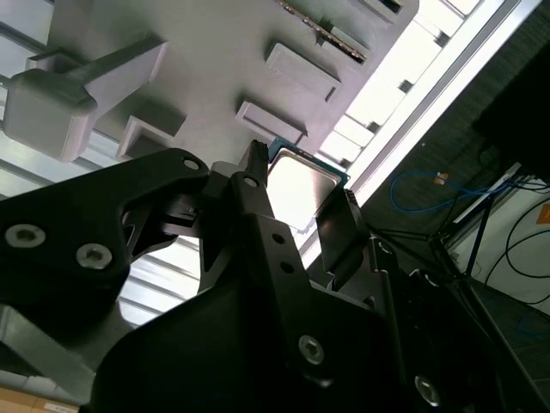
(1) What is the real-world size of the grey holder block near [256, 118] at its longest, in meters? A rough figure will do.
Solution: 0.05m.
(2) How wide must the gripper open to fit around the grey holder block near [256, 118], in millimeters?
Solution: 18mm.
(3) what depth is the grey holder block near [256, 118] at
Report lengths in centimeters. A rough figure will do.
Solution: 27cm.
